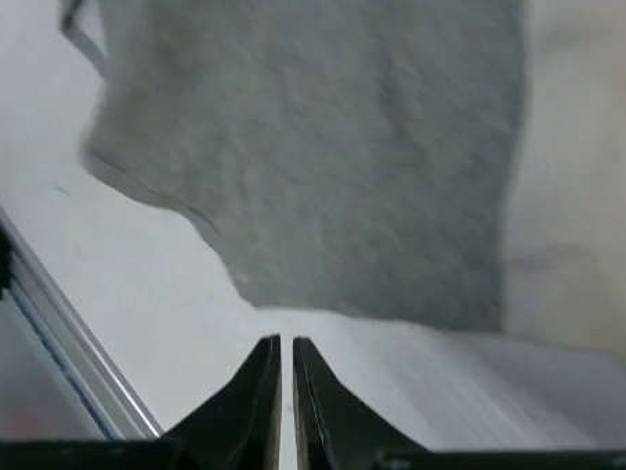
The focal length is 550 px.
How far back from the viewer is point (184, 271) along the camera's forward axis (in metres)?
0.240

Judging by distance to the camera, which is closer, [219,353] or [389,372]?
[389,372]

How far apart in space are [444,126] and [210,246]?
117 mm

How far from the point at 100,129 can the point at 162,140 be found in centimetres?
5.1

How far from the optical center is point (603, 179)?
4.59 inches

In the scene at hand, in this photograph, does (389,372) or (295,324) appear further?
(295,324)

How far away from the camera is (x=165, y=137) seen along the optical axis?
0.217 meters

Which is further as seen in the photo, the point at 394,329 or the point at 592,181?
the point at 394,329

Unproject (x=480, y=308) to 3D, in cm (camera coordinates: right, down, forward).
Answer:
(4.4, 2.0, 14.6)

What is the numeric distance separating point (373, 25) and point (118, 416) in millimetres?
301

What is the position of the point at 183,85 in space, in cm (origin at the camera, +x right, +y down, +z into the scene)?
(-4.8, -5.5, 19.8)

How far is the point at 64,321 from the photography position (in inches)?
14.00

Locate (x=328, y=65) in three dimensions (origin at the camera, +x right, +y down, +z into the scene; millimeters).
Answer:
(4, -47, 152)

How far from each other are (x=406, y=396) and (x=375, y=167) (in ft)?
0.243

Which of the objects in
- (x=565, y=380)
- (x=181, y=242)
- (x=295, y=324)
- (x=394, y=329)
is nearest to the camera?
(x=565, y=380)

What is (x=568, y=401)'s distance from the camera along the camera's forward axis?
0.138 metres

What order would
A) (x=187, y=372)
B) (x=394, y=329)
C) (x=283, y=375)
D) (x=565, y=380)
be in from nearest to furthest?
(x=283, y=375) < (x=565, y=380) < (x=394, y=329) < (x=187, y=372)

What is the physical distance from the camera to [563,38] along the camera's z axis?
0.369 ft

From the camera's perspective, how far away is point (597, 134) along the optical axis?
0.114 m

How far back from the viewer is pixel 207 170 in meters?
0.204

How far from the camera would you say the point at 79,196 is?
0.286 m

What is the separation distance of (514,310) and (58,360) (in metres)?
0.346
